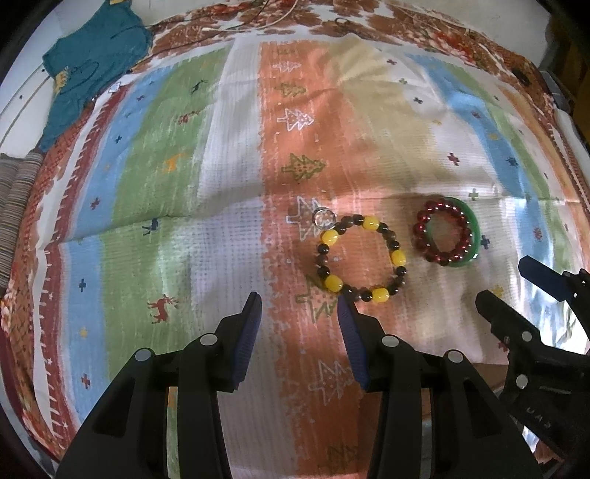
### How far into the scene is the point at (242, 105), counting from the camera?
24.0 cm

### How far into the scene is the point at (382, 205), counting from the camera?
19.6 cm

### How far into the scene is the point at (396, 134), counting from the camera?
22.7 cm

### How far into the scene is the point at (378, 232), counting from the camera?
19.2 cm

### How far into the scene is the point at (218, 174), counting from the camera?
20.8 cm

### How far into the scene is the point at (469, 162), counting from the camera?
21.7 cm

